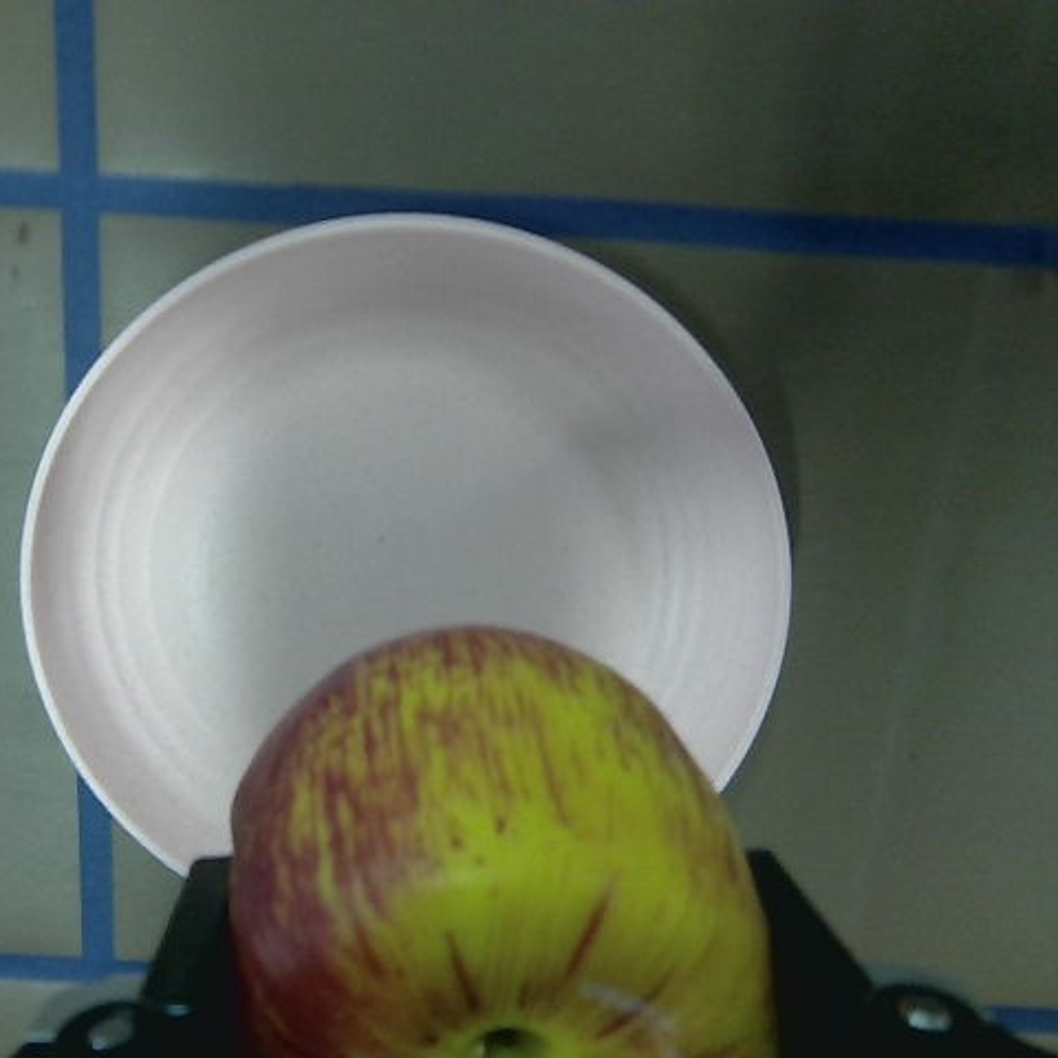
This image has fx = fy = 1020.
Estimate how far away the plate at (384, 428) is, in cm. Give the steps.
Physical size ≈ 19.4 cm
Edges: (24, 583), (768, 465)
Apparent size = √((768 − 24)² + (583 − 465)²) = 753 px
Depth = focal length × physical size / apparent size = 1020 × 19.4 / 753 = 26.3 cm
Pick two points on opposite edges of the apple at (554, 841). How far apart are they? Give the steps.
Physical size ≈ 6.2 cm
Edges: (234, 841), (739, 841)
Apparent size = 739 − 234 = 505 px
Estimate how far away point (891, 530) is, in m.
0.286
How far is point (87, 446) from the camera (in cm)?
26.4
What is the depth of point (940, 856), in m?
0.312
